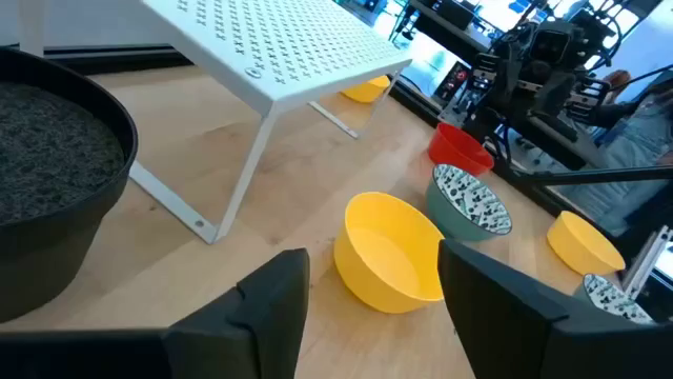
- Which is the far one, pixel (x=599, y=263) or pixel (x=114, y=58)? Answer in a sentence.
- Pixel (x=599, y=263) is the farther one.
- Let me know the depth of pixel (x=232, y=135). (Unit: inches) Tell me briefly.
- 15.0 in.
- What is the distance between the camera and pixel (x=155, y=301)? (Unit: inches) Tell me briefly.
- 8.6 in or so.
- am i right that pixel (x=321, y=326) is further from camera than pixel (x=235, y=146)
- No.
